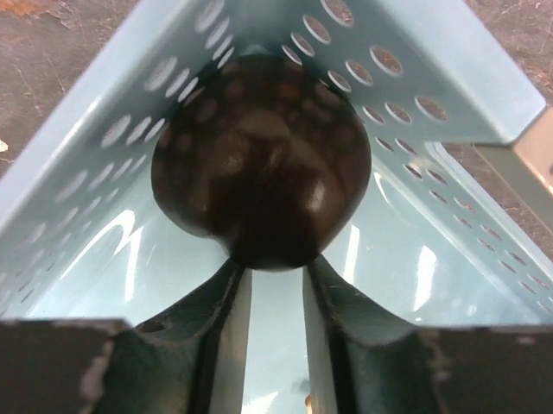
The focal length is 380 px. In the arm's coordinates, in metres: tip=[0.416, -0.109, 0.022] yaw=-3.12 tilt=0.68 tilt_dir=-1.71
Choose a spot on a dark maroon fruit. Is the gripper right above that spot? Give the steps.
Dark maroon fruit: at (262, 161)
Going straight down, the gripper lands at: (275, 248)
Error right in the picture ~ -0.009 m
Error up in the picture ~ 0.041 m
Picture right, in the arm's axes = (cos(yaw), sin(yaw)) = (cos(-3.12), sin(-3.12)) = (-1.000, -0.022)
Picture up, in the arm's axes = (-sin(yaw), cos(yaw)) = (0.022, -1.000)
Move = error right * picture right + error up * picture up = -0.009 * (-1.000, -0.022) + 0.041 * (0.022, -1.000) = (0.010, -0.041) m
Target = tip + move = (0.416, -0.109) + (0.010, -0.041) = (0.426, -0.150) m
Distance to move = sqrt(0.010**2 + (-0.041)**2) = 0.042 m
Lined up (within 0.02 m)? 0.042 >= 0.02, so no
